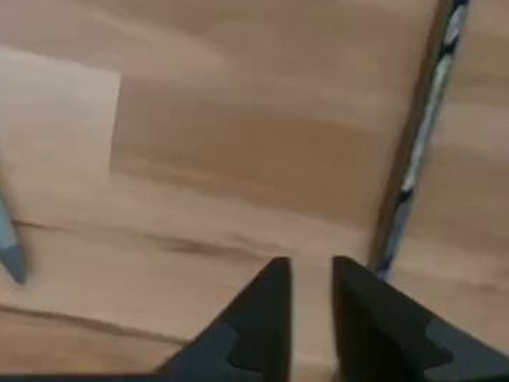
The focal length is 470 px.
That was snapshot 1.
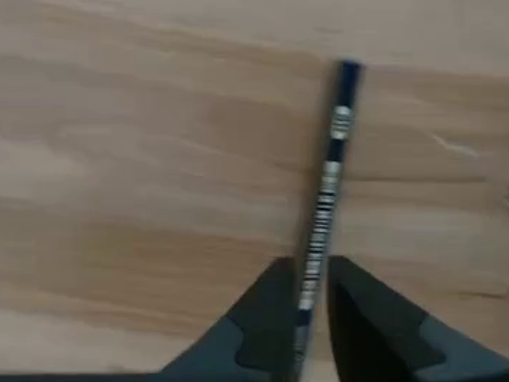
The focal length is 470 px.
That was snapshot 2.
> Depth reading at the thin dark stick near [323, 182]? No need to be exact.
~13 cm
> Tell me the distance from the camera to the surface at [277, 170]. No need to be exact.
~13 cm
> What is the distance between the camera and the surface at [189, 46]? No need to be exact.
~12 cm
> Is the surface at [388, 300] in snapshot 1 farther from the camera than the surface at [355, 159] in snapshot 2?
no
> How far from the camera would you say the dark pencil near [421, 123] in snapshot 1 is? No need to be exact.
~15 cm
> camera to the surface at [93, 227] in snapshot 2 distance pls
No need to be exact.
~13 cm
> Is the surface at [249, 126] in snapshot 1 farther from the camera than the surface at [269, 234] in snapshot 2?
yes
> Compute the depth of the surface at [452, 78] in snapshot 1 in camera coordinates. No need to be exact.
~14 cm
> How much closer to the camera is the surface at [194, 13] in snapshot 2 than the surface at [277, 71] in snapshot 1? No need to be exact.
3 cm
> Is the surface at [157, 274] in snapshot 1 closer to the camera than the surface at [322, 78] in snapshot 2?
no
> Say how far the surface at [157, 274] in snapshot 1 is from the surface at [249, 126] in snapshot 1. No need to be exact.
~6 cm
